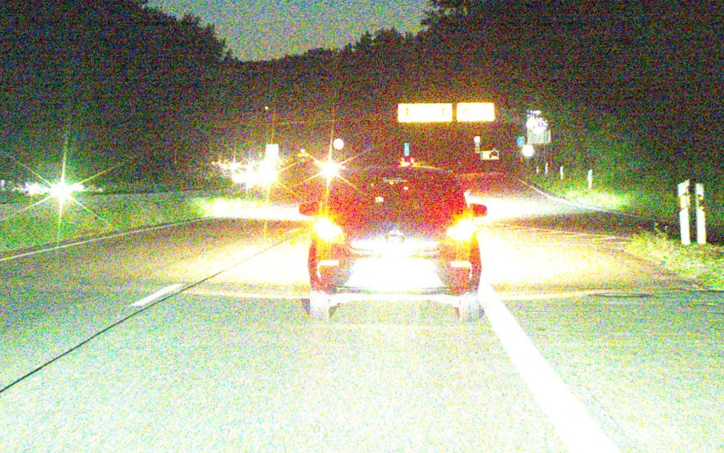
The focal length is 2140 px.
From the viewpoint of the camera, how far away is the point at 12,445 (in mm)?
11549

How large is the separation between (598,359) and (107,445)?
244 inches

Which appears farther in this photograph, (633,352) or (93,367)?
(633,352)

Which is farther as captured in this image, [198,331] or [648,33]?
[648,33]

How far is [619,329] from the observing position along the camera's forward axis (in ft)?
65.2

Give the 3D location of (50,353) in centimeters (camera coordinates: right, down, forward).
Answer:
(-247, 100, 1697)

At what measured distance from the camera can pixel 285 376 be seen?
15281 mm

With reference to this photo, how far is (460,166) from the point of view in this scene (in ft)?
61.7

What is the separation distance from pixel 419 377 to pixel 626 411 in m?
2.26

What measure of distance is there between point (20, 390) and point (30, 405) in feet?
2.71

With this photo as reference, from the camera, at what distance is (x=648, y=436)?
39.9ft

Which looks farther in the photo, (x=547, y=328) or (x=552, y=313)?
(x=552, y=313)

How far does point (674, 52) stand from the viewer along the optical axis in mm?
67081

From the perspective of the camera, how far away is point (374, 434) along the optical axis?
12.0 meters

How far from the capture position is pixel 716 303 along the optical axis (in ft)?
78.0

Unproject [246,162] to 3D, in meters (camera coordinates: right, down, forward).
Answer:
(-4.23, -2.33, 78.18)

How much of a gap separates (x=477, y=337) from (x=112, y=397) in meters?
5.80

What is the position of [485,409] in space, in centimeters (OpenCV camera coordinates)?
(77, 114, 1341)

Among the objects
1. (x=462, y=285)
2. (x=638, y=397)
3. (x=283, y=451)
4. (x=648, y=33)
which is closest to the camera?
(x=283, y=451)

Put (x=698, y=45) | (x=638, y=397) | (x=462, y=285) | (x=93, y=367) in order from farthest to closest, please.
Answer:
(x=698, y=45) > (x=462, y=285) > (x=93, y=367) > (x=638, y=397)

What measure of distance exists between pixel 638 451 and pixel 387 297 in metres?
7.42

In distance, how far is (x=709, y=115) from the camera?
2672 inches

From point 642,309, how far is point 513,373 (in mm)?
7323
